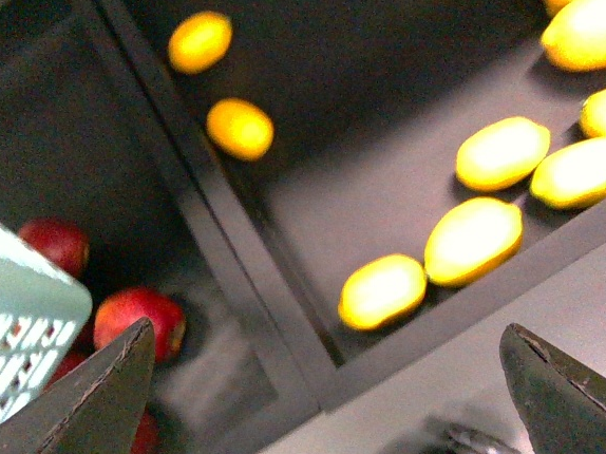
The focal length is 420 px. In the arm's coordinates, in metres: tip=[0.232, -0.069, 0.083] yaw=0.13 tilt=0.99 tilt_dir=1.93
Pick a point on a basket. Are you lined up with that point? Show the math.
Basket: pixel (7, 310)
Spot straight below the gripper: (409, 405)
Offset right in the image ≈ -0.201 m
Offset up in the image ≈ 0.038 m
Image right, in the arm's axes = (cos(yaw), sin(yaw)) = (cos(0.13), sin(0.13)) = (0.992, 0.130)
Image up, in the arm's axes = (-sin(yaw), cos(yaw)) = (-0.130, 0.992)
Move = offset right × image right + offset up × image up = -0.201 × (0.992, 0.130) + 0.038 × (-0.130, 0.992) = (-0.204, 0.012) m
Target = tip + move = (0.232, -0.069) + (-0.204, 0.012) = (0.028, -0.057) m
Length of the move = √((-0.204)² + 0.012²) = 0.204 m
Lined up (within 0.02 m)? 0.204 ≥ 0.02, so no
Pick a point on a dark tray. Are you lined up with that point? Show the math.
Dark tray: pixel (377, 173)
Spot straight below the gripper: (409, 405)
Offset right in the image ≈ -0.010 m
Offset up in the image ≈ 0.224 m
Image right, in the arm's axes = (cos(yaw), sin(yaw)) = (cos(0.13), sin(0.13)) = (0.992, 0.130)
Image up, in the arm's axes = (-sin(yaw), cos(yaw)) = (-0.130, 0.992)
Move = offset right × image right + offset up × image up = -0.010 × (0.992, 0.130) + 0.224 × (-0.130, 0.992) = (-0.039, 0.221) m
Target = tip + move = (0.232, -0.069) + (-0.039, 0.221) = (0.193, 0.152) m
Length of the move = √((-0.039)² + 0.221²) = 0.224 m
Lined up (within 0.02 m)? 0.224 ≥ 0.02, so no
